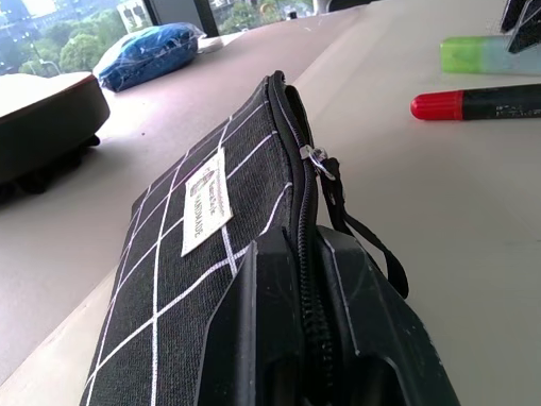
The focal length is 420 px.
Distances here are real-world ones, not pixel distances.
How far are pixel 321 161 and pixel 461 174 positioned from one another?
12.9cm

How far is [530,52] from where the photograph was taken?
28.1 centimetres

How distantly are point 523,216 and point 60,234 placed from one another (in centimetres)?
28.8

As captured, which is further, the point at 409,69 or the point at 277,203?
the point at 409,69

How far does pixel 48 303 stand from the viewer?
233 millimetres

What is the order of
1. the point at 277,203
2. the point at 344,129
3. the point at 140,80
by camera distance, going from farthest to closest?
the point at 140,80
the point at 344,129
the point at 277,203

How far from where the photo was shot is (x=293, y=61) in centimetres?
50.4

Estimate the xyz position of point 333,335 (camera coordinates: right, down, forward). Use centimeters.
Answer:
(1.0, 2.1, 6.7)

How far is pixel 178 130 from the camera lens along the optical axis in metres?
0.42

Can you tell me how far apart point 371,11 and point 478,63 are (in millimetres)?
351

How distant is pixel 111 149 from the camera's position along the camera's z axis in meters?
0.43

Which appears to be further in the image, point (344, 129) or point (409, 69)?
point (409, 69)

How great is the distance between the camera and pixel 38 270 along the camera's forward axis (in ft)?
0.87

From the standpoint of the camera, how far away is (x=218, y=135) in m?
0.21

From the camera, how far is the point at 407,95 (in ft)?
1.08

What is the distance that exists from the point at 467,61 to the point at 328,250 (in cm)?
29.4

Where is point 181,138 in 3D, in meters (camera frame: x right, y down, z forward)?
(-0.083, -0.059, 0.394)

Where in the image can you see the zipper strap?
(395, 273)
